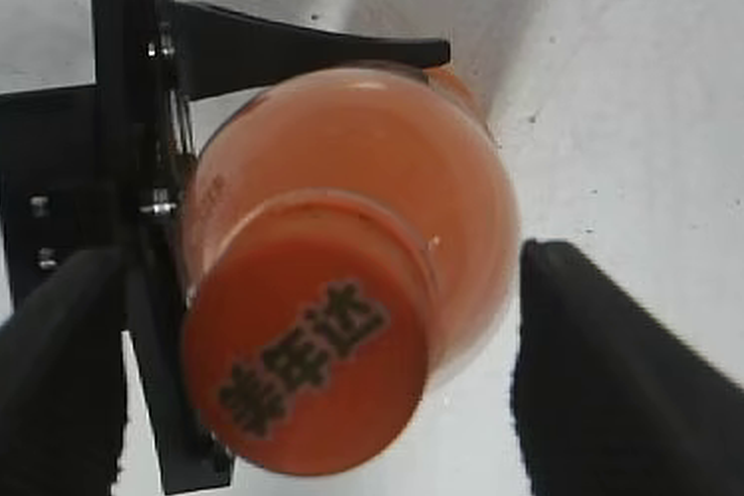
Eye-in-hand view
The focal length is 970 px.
The left/right gap between the gripper fingers and the bottle at (352, 213) measures 0.004 meters right.
The hand-frame displacement from the fingertips to the cap at (308, 322) is 0.002 meters left, 0.006 meters up and 0.009 meters back.
The distance from the camera to the bottle at (352, 213) is 0.123 meters.
